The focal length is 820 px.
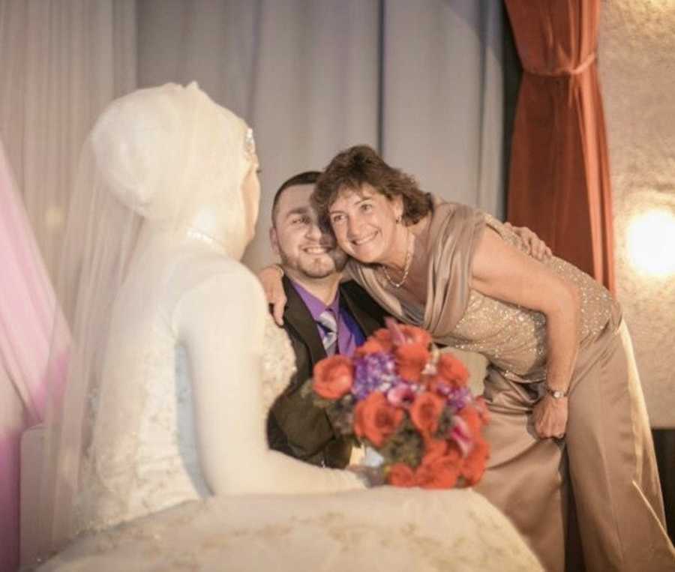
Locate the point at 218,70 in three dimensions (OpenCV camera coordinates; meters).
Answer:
(-0.55, -1.00, 3.80)

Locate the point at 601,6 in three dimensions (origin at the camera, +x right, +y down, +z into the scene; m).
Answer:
(1.22, -1.29, 3.76)

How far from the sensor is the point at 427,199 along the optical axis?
2.54 meters

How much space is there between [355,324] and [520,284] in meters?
0.60

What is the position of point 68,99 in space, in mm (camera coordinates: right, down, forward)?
(-1018, -707, 3094)

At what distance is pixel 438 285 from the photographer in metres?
2.34

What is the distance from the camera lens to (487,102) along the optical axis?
3.79m

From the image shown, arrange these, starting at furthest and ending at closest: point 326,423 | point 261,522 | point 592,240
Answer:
point 592,240 → point 326,423 → point 261,522

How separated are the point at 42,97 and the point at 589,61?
88.2 inches

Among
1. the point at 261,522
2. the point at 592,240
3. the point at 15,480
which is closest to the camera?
the point at 261,522

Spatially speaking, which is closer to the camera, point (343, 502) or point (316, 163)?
point (343, 502)

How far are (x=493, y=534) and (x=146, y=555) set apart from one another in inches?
25.2

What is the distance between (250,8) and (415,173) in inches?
42.9

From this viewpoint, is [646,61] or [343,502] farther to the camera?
[646,61]

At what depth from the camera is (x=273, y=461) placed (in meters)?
1.50

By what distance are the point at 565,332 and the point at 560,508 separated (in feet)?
2.21

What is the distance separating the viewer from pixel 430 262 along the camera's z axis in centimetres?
235

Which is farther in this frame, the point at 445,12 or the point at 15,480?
the point at 445,12

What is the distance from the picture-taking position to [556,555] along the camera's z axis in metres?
2.63

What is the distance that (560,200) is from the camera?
3451 millimetres

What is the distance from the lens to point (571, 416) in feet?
8.36

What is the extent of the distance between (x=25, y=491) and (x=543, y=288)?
1752 mm

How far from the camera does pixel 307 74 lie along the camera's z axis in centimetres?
380
